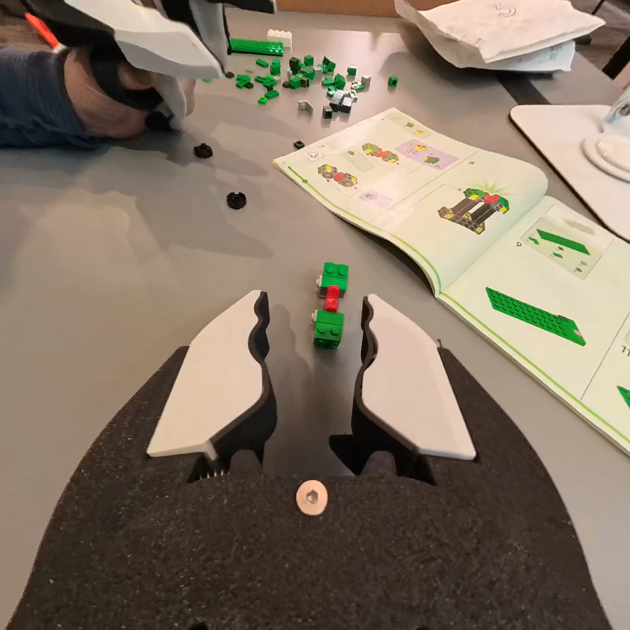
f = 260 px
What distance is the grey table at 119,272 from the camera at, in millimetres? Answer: approx. 183 millimetres
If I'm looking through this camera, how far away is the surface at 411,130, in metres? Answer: approx. 0.290 metres
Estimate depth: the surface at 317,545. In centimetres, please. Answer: approx. 4.4 centimetres
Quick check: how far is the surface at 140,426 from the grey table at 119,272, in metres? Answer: approx. 0.159 metres
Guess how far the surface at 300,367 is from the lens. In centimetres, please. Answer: approx. 16.1 centimetres
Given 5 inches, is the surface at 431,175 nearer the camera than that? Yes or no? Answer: no
